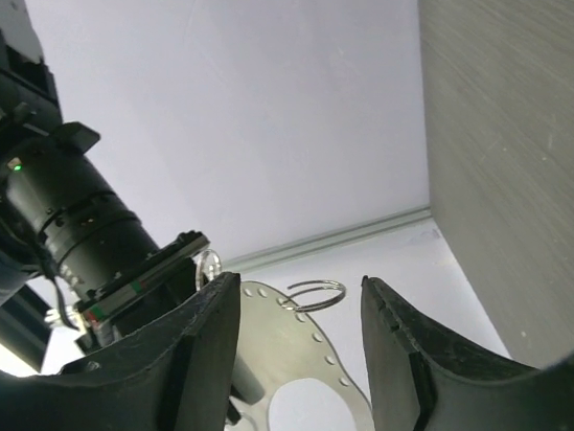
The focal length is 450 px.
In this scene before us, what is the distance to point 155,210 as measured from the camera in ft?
3.102

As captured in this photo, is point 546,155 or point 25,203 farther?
point 546,155

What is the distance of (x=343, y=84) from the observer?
80.4 centimetres

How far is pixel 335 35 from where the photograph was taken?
745mm

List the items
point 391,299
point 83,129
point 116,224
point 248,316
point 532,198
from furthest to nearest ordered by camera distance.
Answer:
point 532,198
point 83,129
point 116,224
point 248,316
point 391,299

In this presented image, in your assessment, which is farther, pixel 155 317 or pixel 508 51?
pixel 508 51

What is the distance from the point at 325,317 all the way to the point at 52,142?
0.708 meters

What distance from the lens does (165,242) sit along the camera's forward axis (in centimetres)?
100.8

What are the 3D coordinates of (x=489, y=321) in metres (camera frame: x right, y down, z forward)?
(0.372, 0.194, 0.802)

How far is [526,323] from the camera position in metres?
0.610

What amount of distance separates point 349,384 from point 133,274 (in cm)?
14.0

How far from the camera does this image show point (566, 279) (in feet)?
1.537

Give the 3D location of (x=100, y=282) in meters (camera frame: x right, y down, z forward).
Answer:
(-0.105, 0.038, 0.260)

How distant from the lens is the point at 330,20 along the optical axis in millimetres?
730

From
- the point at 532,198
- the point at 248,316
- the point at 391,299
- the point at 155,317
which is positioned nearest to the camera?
the point at 391,299

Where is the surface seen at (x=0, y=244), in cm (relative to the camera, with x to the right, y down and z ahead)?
(-17.4, 1.8, 28.0)

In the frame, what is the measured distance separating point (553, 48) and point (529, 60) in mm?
42

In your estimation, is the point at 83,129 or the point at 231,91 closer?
the point at 83,129

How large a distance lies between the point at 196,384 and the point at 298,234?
3.104 ft

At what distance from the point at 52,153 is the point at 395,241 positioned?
82.7cm

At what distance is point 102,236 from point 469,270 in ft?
2.328

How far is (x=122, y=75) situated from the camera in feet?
2.486

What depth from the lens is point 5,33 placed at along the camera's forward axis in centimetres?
30.6
